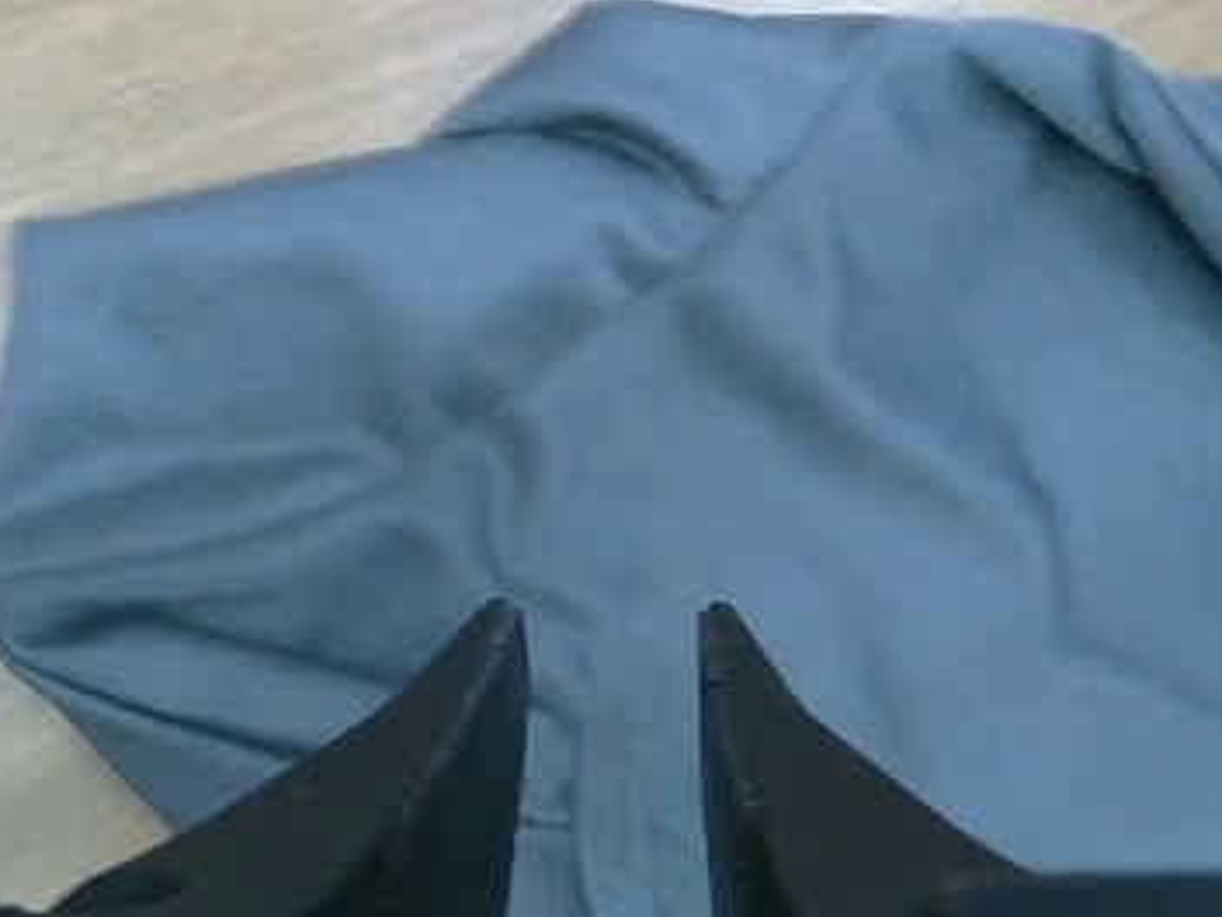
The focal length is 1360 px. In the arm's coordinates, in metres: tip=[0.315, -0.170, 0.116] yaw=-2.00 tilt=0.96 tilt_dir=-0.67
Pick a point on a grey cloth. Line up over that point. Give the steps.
Grey cloth: at (1220, 470)
Going straight down, the gripper lands at: (458, 595)
Offset right in the image ≈ 0.168 m
Offset up in the image ≈ 0.023 m
Image right, in the arm's axes = (cos(yaw), sin(yaw)) = (cos(-2.00), sin(-2.00)) = (-0.416, -0.909)
Image up, in the arm's axes = (-sin(yaw), cos(yaw)) = (0.909, -0.416)
Move = offset right · image right + offset up · image up = 0.168 · (-0.416, -0.909) + 0.023 · (0.909, -0.416) = (-0.049, -0.162) m
Goal = tip + move = (0.315, -0.170) + (-0.049, -0.162) = (0.266, -0.332) m
Distance to move = √((-0.049)² + (-0.162)²) = 0.169 m
Lined up already (within 0.02 m)? 0.169 ≥ 0.02, so no
